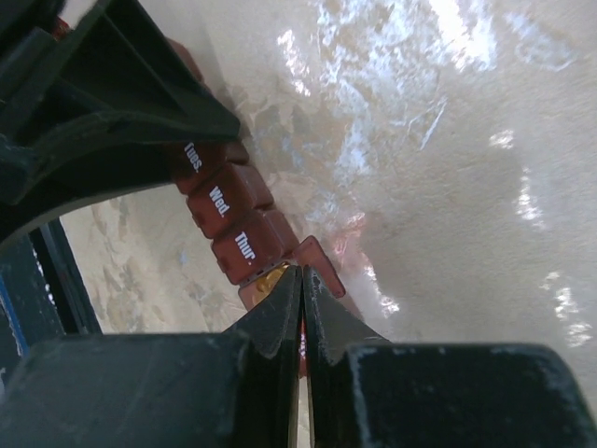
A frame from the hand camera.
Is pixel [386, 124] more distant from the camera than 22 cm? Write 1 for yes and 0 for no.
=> 0
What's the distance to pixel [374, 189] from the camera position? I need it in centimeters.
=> The image puts pixel [374, 189] at a depth of 18.2 cm.
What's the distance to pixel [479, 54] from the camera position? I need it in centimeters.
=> From where the picture was taken, pixel [479, 54] is about 15.5 cm away.
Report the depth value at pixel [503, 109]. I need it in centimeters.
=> The distance between the lens and pixel [503, 109] is 15.5 cm.
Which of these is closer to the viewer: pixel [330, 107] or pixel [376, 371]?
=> Between pixel [330, 107] and pixel [376, 371], the one closer to the camera is pixel [376, 371].
